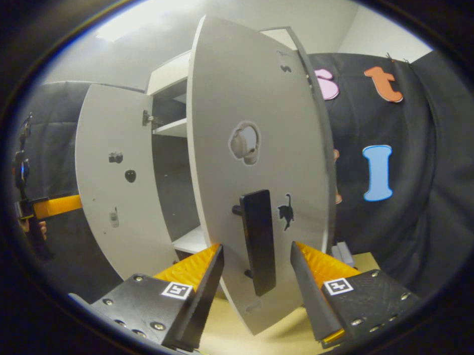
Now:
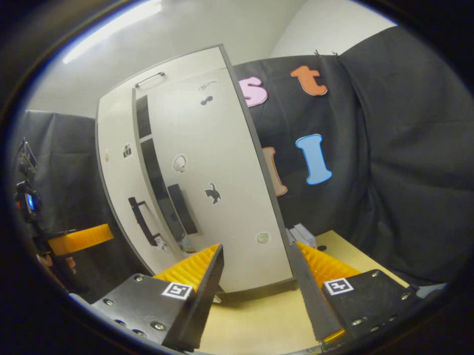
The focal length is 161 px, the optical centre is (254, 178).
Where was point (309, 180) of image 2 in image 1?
[367, 195]
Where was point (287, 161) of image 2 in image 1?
[349, 169]
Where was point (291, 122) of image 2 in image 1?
[361, 127]
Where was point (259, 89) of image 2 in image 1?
[329, 83]
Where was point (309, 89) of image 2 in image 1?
[384, 93]
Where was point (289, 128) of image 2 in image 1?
[358, 132]
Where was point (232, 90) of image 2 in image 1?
[304, 77]
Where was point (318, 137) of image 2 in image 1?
[388, 149]
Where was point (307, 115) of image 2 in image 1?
[379, 122]
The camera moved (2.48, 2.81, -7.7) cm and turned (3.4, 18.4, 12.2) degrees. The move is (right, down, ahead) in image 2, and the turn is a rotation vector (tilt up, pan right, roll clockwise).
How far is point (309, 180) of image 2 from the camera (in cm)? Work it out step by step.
Match in image 1: (367, 195)
Lens distortion: too large to triangulate
Estimated depth ≈ 83.6 cm
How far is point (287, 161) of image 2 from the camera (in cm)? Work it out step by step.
Match in image 1: (349, 169)
Lens distortion: too large to triangulate
Estimated depth ≈ 83.3 cm
